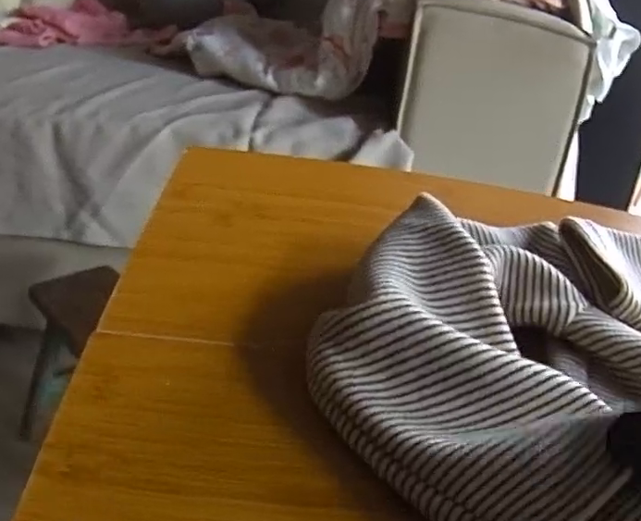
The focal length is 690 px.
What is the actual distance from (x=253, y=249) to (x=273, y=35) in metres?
0.800

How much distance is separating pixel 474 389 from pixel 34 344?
3.375 feet

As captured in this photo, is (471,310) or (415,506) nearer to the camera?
(415,506)

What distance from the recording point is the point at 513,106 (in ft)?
2.881

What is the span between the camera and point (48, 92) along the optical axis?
957 millimetres

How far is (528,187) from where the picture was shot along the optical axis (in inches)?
36.39

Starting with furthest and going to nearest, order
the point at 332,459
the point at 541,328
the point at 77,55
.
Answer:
the point at 77,55, the point at 541,328, the point at 332,459

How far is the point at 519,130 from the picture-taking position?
89.0 cm

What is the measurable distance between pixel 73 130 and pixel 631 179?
119.4 centimetres

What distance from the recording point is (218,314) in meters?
0.307

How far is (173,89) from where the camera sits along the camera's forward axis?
0.981 metres

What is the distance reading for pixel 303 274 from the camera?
13.99 inches

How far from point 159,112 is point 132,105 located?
4.8 centimetres

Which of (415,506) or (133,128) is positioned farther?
(133,128)

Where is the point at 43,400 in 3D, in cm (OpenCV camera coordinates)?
(-38.7, 18.5, 89.7)

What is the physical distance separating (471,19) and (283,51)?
30.5cm

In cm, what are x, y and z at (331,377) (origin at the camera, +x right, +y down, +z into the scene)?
(0.4, 4.2, 24.6)

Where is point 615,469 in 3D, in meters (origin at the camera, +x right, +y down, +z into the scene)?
(0.096, 0.065, 0.202)

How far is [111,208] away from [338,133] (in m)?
0.328

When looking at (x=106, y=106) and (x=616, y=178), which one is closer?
(x=106, y=106)

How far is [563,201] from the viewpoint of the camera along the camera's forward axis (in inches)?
21.27

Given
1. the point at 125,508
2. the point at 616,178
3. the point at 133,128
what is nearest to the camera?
the point at 125,508

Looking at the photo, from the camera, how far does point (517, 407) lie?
227mm
